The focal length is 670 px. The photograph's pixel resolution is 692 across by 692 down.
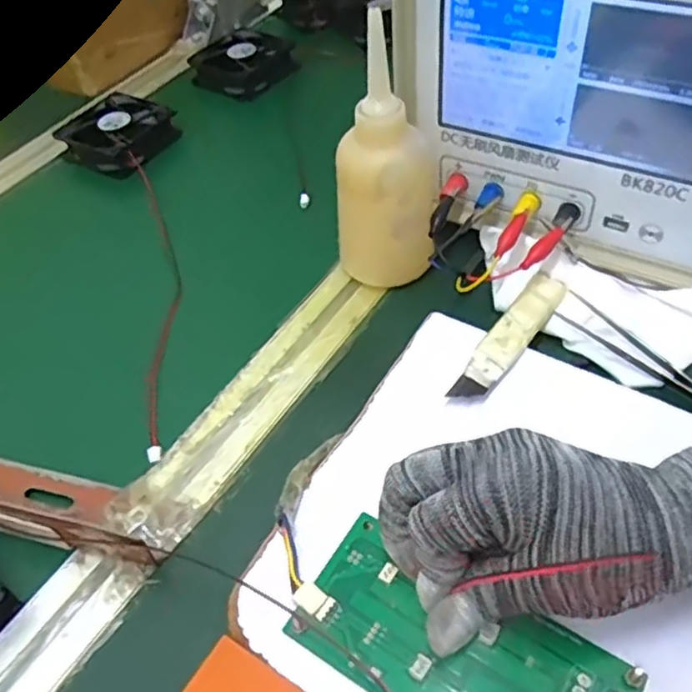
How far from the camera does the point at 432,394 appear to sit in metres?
0.36

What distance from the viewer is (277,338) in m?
0.42

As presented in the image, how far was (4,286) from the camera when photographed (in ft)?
1.82

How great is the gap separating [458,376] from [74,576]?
0.22 meters

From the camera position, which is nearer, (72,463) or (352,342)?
(352,342)

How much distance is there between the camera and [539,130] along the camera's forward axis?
38.9 cm

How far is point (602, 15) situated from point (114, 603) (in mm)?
372

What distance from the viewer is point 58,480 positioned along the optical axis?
0.37 m

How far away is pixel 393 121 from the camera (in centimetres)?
37.4

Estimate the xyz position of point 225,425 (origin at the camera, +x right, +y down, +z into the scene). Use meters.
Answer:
(-0.069, 0.046, 0.384)

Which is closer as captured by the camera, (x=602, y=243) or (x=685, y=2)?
(x=685, y=2)

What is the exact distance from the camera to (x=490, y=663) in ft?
0.89

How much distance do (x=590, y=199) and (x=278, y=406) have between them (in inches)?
8.78

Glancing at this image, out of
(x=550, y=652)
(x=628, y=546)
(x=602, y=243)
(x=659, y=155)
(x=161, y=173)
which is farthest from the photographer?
(x=161, y=173)

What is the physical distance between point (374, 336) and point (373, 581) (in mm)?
164

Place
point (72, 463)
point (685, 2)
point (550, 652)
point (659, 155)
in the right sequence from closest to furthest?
point (550, 652) → point (685, 2) → point (659, 155) → point (72, 463)

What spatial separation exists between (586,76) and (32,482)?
1.216ft

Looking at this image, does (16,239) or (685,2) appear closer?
(685,2)

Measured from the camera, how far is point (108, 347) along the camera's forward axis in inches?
23.09

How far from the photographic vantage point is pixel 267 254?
590mm

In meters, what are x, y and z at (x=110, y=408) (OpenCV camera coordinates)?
(-0.203, 0.053, 0.575)

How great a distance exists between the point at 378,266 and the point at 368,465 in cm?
14.6

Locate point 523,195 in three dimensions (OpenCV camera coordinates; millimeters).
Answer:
(111, -95, 420)
